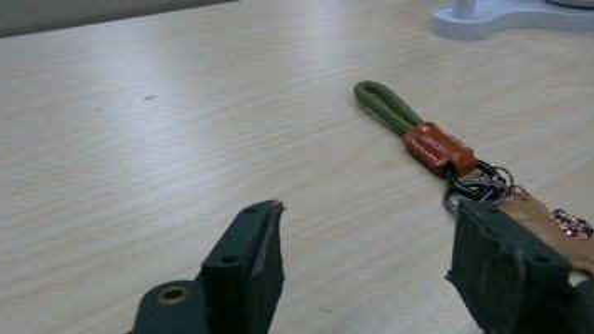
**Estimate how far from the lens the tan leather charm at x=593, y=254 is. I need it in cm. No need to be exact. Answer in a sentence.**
From the lens, the tan leather charm at x=593, y=254 is about 14 centimetres away.

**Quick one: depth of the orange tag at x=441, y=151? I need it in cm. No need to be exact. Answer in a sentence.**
From the lens, the orange tag at x=441, y=151 is about 19 centimetres away.

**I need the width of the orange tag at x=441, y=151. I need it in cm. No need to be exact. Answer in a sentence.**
The breadth of the orange tag at x=441, y=151 is about 2 centimetres.

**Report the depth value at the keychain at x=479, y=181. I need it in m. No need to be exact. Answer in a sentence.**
The keychain at x=479, y=181 lies at roughly 0.18 metres from the camera.

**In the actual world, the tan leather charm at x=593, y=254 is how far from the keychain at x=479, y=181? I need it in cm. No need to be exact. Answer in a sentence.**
The actual distance between the tan leather charm at x=593, y=254 and the keychain at x=479, y=181 is close to 6 centimetres.

